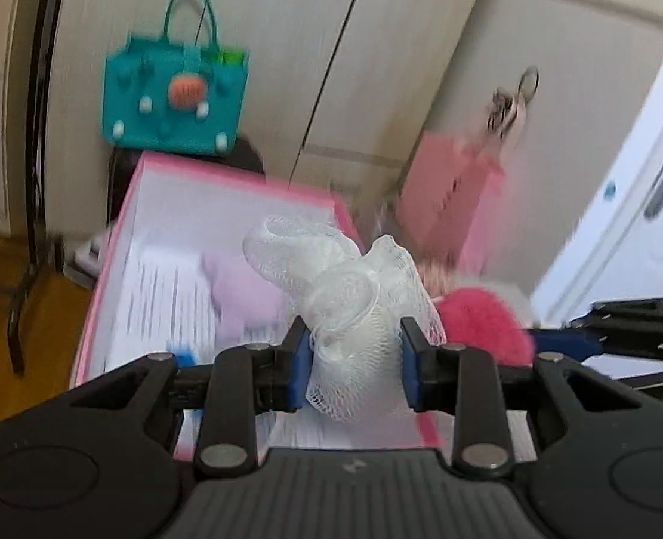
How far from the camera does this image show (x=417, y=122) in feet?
4.146

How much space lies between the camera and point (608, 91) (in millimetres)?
683

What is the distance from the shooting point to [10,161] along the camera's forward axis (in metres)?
1.039

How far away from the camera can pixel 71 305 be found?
3.670 ft

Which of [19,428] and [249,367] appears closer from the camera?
[19,428]

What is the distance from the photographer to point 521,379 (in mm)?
99

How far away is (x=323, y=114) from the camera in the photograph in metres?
1.158

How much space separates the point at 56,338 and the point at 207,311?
873 mm

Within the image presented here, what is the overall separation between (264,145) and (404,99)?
420 millimetres

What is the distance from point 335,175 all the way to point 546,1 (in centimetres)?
77.4

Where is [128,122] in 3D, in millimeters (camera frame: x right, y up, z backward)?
(-428, 296, -823)

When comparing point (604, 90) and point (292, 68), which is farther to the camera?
point (292, 68)

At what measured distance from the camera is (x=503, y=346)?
19.0cm

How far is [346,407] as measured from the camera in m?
0.137

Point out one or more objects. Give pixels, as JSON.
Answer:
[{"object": "white mesh puff", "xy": [355, 332]}]

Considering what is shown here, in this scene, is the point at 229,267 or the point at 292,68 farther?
the point at 292,68

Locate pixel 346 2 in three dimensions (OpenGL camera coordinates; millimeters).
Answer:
(32, 660, -964)

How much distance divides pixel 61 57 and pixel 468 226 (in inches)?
40.66
